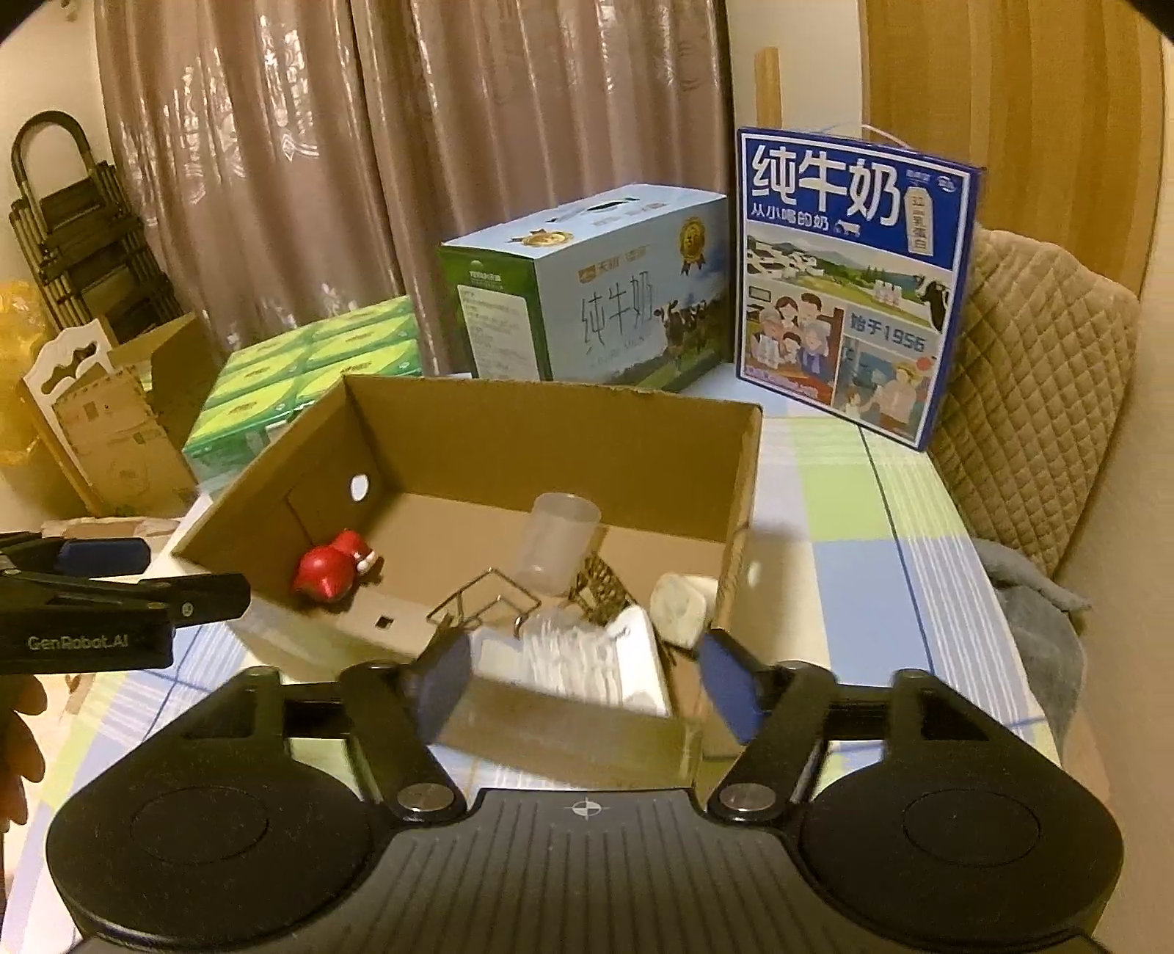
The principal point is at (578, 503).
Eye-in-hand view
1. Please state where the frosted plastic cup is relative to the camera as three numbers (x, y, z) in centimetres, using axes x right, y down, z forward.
(-1.9, 1.5, 41.3)
